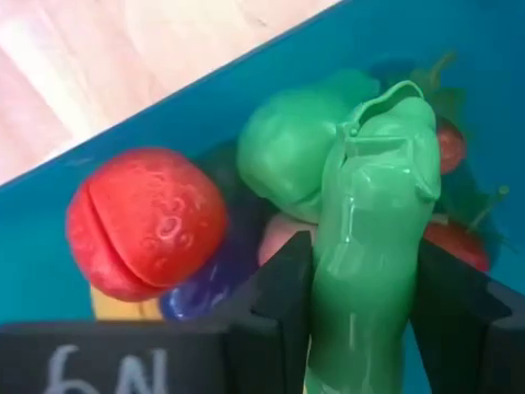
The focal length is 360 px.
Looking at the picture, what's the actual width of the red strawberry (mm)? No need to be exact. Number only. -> 42
